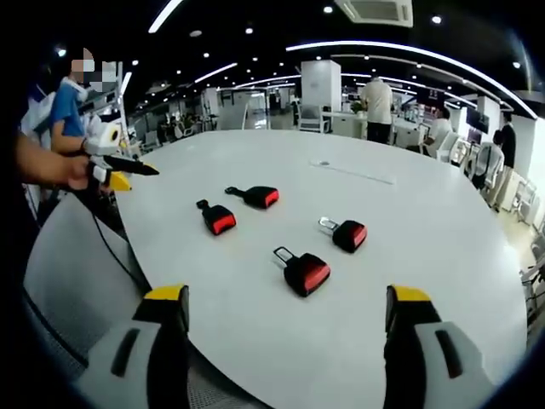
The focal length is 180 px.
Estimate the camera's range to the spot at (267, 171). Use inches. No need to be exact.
The spot at (267, 171) sits about 23 in away.
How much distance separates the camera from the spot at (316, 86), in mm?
That's 4234 mm.
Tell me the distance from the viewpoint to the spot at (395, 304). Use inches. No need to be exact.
Looks like 3 in.
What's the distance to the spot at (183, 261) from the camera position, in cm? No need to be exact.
I'd estimate 27 cm.
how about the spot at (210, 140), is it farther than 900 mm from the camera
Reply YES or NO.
YES
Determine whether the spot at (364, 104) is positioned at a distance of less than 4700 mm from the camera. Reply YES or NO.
YES
